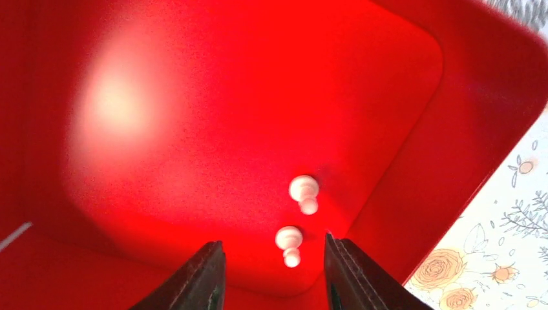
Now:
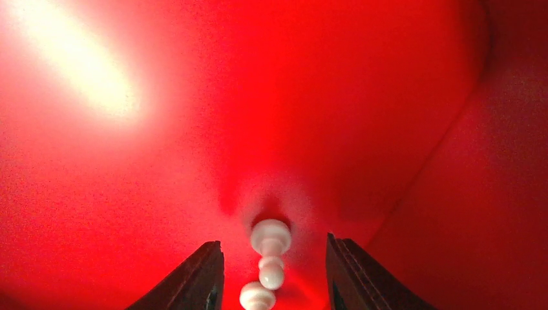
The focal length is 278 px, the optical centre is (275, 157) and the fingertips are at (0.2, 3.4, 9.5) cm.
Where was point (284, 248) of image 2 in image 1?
[315, 192]
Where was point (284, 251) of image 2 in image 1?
[315, 194]
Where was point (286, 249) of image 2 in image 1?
[316, 193]
